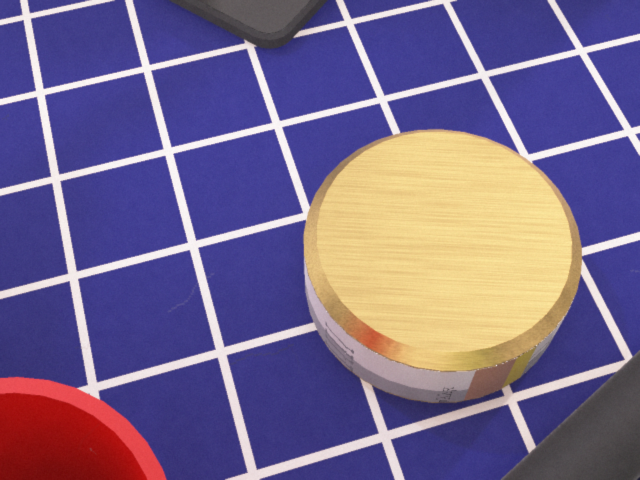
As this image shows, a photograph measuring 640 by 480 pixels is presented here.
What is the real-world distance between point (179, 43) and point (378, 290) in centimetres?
15.2

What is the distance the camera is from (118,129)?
1.073 ft

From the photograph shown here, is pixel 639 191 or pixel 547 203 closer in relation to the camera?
pixel 547 203

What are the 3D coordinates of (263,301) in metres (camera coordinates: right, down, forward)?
(-0.019, 0.021, 0.291)

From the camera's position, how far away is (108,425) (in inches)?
6.11

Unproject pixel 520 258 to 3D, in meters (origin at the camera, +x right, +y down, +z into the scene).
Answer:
(0.060, 0.006, 0.258)

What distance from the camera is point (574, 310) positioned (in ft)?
0.946

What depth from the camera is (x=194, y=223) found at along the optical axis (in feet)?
1.004

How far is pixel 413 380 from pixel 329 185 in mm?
66

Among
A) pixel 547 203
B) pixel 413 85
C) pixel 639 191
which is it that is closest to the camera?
pixel 547 203

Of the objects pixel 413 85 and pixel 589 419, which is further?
pixel 413 85

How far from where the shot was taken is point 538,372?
27.8 centimetres

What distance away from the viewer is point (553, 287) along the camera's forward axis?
25.4 centimetres

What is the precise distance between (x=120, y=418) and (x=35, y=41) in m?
0.237

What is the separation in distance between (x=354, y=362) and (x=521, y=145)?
0.368ft

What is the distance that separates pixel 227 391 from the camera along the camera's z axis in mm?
275

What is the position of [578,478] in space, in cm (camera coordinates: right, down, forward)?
(7.0, 6.5, 23.5)

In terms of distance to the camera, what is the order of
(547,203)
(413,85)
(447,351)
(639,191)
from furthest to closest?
(413,85) > (639,191) > (547,203) > (447,351)

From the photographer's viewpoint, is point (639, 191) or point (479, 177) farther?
point (639, 191)

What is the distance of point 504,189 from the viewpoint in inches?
10.66

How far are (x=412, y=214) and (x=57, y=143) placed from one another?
142 mm

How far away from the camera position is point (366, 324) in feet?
0.814

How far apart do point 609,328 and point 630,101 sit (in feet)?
0.320
